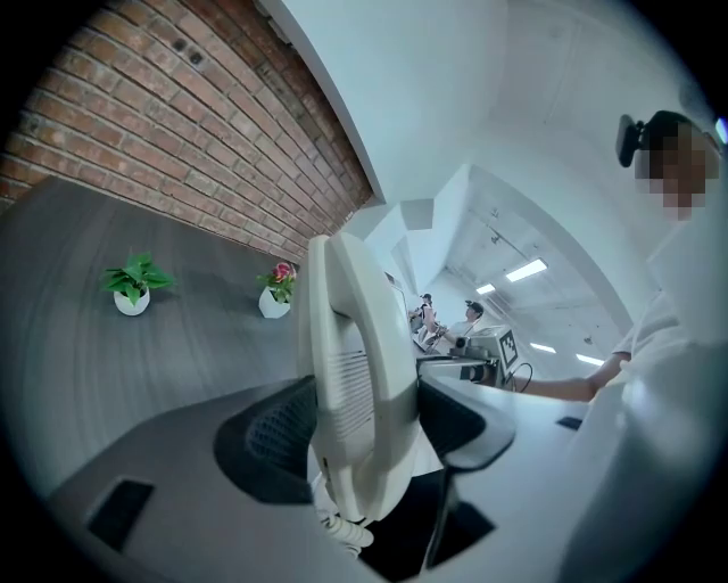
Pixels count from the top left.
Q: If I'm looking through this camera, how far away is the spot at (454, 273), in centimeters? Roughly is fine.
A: That's 496 cm.
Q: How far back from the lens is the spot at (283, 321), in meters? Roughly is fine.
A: Looks like 0.48 m.
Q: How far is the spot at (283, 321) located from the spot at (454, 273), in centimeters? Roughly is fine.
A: Straight line: 545 cm.
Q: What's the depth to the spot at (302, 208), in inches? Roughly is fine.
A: That's 30 in.
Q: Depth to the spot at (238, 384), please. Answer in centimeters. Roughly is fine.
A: The spot at (238, 384) sits about 23 cm away.
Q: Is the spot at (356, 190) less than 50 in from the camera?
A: yes
